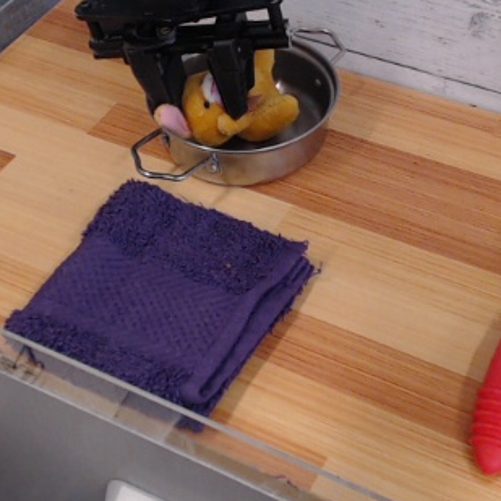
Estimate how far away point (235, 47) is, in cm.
46.2
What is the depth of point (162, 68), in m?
0.490
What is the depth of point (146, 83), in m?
0.488
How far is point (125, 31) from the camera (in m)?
0.476
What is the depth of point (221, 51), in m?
0.464
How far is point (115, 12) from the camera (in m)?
0.467
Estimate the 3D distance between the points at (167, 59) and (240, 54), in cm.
5.1
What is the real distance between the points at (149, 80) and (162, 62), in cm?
1.2
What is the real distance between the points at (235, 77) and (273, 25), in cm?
3.2
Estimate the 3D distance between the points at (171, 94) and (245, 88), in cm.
4.3
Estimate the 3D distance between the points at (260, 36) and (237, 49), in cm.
1.3
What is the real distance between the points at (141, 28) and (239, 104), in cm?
6.0
